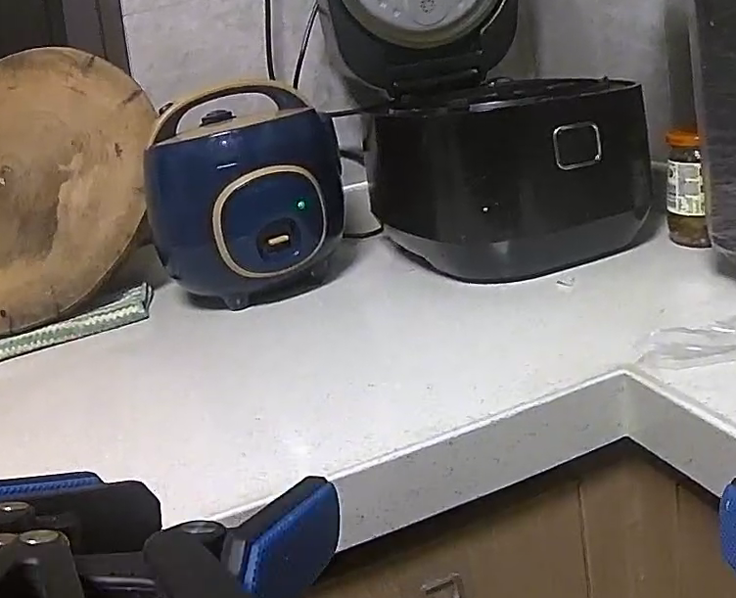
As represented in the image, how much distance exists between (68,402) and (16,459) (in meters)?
0.10

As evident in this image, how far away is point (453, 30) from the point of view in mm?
860

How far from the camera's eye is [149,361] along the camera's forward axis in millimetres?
669

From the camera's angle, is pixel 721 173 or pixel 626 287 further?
pixel 626 287

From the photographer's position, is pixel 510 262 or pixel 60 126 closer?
pixel 510 262

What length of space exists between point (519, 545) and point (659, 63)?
21.89 inches

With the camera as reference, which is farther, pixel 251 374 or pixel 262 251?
pixel 262 251

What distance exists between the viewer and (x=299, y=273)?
29.37 inches

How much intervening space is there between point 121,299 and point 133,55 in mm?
298

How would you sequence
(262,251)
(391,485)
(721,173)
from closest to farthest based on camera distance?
(391,485)
(721,173)
(262,251)

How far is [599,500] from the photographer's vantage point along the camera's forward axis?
493mm

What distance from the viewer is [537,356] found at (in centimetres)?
51.6

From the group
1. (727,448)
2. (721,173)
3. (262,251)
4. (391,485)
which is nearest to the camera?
(727,448)

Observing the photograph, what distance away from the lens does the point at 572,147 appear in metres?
0.62

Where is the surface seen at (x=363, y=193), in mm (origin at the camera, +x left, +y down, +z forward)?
(8, -137, 951)

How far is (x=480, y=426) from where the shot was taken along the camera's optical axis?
1.453ft

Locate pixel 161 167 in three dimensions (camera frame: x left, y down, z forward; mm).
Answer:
(210, -129, 706)

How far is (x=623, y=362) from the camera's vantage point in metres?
0.48

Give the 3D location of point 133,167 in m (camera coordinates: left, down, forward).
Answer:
(0.277, -0.149, 0.811)

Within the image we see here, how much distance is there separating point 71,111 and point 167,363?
0.36 m

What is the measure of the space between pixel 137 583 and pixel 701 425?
383 millimetres

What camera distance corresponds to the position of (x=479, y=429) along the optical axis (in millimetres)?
443

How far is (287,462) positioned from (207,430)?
0.09 meters
